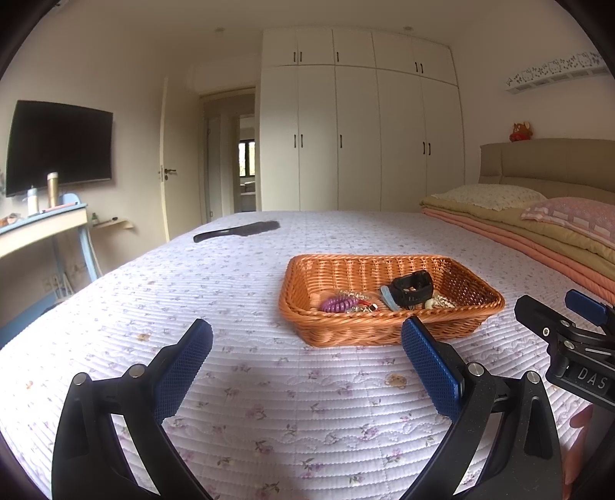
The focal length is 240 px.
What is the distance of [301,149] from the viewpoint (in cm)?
200.7

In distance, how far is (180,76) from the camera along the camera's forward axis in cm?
179.8

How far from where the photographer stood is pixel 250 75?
217.7 centimetres

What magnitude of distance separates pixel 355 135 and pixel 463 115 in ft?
4.20

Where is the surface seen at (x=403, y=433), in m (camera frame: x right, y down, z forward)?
(0.079, 0.147, 0.140)

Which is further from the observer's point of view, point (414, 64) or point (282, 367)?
point (414, 64)

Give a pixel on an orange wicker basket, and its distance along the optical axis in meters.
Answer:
(388, 330), 0.236 meters

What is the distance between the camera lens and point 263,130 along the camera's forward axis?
1953 mm

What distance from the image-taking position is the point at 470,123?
5.580ft

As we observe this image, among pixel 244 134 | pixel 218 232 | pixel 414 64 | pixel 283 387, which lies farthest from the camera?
pixel 244 134

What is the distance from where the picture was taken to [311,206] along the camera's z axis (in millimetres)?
2164

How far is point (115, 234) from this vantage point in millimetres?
1416

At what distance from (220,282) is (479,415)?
44.6 centimetres

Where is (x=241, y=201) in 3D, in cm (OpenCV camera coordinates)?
(-122.7, -98.5, 423.2)

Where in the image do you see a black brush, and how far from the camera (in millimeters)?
(236, 230), 829 millimeters

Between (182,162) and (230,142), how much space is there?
1.61 meters

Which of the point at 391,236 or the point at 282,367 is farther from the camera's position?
the point at 391,236

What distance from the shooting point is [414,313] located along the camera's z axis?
0.714 feet

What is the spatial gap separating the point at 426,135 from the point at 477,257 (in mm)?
1896

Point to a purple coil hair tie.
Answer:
(338, 304)
